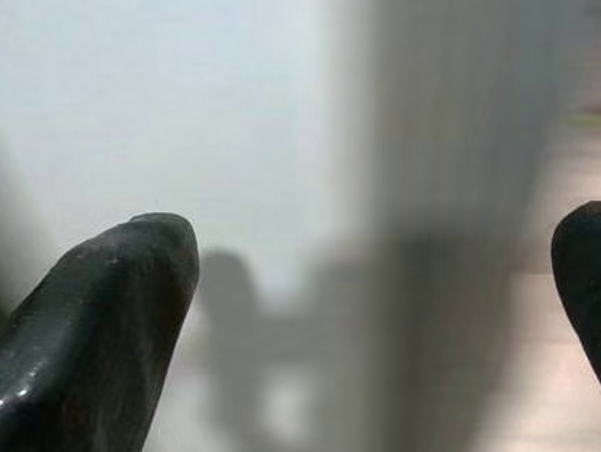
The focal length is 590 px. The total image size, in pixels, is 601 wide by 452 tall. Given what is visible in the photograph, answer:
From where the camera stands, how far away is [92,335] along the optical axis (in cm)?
6.9

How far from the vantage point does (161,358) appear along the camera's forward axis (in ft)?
0.30

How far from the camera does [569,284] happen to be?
9.4cm

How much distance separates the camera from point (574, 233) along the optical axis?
0.09 metres

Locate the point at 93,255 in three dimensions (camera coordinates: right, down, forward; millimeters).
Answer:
(-26, 4, 78)

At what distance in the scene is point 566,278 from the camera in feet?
0.31

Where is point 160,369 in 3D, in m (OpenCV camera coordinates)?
(-0.021, 0.021, 0.090)

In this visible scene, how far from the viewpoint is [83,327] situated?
6.8cm

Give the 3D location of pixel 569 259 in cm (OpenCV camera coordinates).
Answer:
(4.4, 0.6, 9.4)

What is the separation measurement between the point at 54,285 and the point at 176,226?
0.03m

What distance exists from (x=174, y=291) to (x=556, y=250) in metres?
0.06

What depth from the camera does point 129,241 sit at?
8.2cm

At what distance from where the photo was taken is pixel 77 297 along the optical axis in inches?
2.74

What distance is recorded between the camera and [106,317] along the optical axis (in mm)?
71
